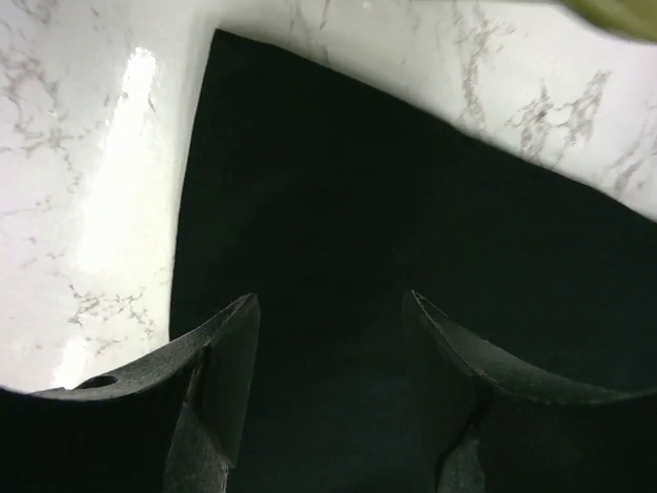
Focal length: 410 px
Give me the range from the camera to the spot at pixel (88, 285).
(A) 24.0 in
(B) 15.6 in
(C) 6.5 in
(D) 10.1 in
(D) 10.1 in
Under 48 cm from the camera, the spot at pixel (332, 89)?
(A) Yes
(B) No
(A) Yes
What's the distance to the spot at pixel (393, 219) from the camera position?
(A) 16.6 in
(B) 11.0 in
(B) 11.0 in
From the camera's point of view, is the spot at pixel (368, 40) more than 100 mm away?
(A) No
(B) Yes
(B) Yes
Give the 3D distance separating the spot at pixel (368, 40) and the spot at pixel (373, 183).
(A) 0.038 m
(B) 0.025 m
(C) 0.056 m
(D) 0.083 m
(D) 0.083 m
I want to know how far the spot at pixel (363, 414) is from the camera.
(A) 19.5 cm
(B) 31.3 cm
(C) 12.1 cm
(B) 31.3 cm
